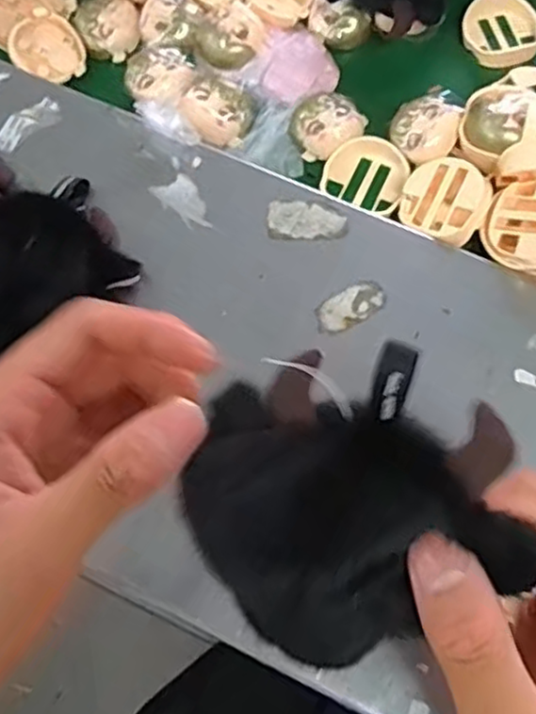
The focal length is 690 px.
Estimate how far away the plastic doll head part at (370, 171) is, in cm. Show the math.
Edges: (326, 160), (403, 190)
Physical span ≈ 5.5 cm
Span in pixels = sqrt((403 - 326)^2 + (190 - 160)^2) = 83 px
Distance = focal length * physical span / span in pixels = 690 * 5.5 / 83 = 45.7 cm
